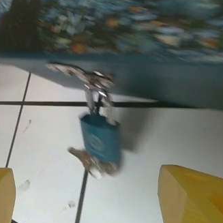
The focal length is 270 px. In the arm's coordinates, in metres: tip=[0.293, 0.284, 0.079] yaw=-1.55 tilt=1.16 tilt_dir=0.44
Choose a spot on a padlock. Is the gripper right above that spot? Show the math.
Padlock: at (101, 138)
Where the gripper would land: (178, 196)
Error right in the image ≈ -0.023 m
Error up in the image ≈ 0.028 m
Image right, in the arm's axes = (cos(yaw), sin(yaw)) = (cos(-1.55), sin(-1.55)) = (0.021, -1.000)
Image up, in the arm's axes = (-sin(yaw), cos(yaw)) = (1.000, 0.021)
Move = error right × image right + error up × image up = -0.023 × (0.021, -1.000) + 0.028 × (1.000, 0.021) = (0.028, 0.024) m
Goal = tip + move = (0.293, 0.284) + (0.028, 0.024) = (0.321, 0.308) m
Distance to move = √(0.028² + 0.024²) = 0.037 m
Lined up (within 0.02 m)? 0.037 ≥ 0.02, so no
